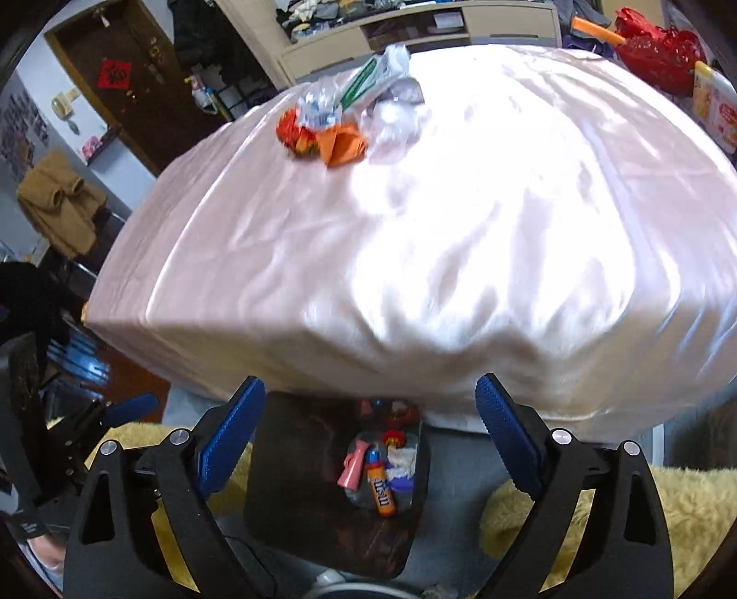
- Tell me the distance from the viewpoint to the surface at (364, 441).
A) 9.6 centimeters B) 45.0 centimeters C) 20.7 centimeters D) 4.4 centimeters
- B
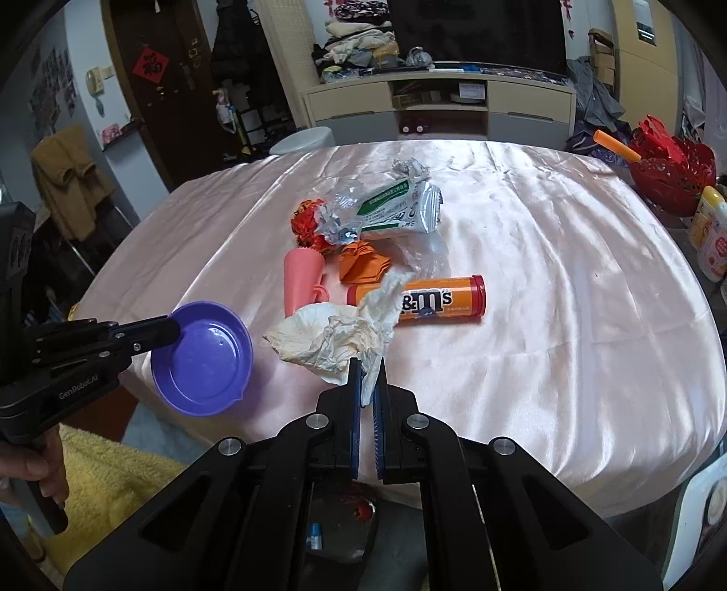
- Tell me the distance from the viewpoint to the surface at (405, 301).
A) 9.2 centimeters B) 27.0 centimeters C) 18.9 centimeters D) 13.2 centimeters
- C
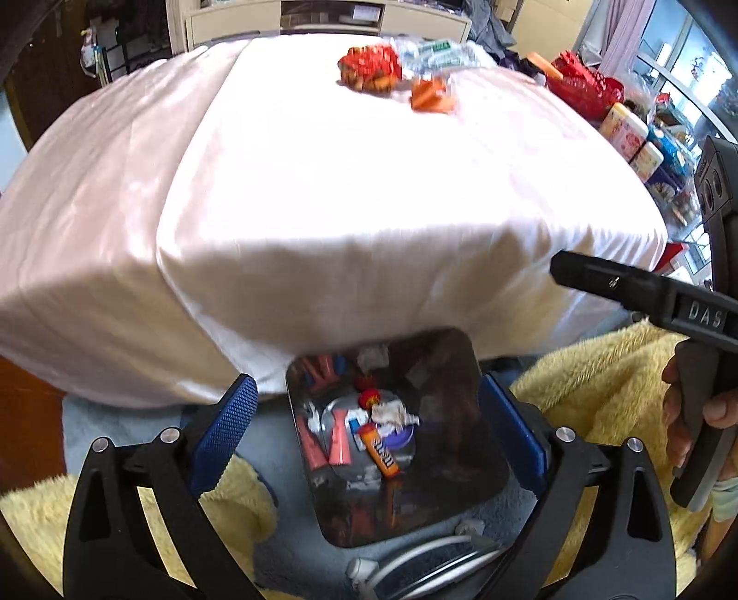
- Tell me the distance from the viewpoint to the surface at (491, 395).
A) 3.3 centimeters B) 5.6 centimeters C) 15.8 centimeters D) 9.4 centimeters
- D
